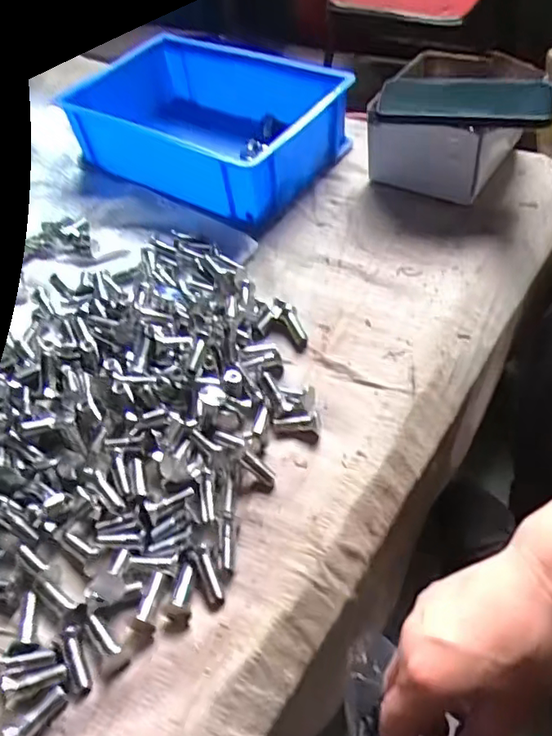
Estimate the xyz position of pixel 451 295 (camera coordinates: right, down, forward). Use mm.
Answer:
(157, -65, 528)

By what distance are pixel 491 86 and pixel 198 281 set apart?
1.168 feet

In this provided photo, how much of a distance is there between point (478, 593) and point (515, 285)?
0.355 meters

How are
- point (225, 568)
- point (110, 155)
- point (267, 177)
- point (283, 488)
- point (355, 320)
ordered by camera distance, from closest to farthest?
1. point (225, 568)
2. point (283, 488)
3. point (355, 320)
4. point (267, 177)
5. point (110, 155)

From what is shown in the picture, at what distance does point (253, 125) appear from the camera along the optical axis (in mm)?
759

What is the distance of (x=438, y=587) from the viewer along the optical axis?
32.5 cm

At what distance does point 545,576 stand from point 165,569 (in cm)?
23.1

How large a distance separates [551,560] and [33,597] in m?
0.311

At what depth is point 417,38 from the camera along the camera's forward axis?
1.185m

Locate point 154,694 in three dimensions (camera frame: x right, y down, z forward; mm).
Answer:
(-70, 190, 341)

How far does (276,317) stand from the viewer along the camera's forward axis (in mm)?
522

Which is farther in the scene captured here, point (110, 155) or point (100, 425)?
point (110, 155)

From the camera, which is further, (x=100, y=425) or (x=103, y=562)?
(x=100, y=425)

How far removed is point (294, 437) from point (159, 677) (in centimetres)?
18.3

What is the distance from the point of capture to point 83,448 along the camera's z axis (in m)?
0.450

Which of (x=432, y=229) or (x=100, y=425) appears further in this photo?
(x=432, y=229)

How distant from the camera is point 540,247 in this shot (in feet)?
1.953

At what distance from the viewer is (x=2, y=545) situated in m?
0.408

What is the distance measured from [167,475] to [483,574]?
220 millimetres

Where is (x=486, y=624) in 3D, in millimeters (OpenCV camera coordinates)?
(99, 121, 276)

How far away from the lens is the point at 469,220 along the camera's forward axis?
23.64 inches

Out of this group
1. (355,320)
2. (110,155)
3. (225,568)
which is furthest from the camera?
(110,155)

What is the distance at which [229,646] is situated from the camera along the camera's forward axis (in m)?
0.353
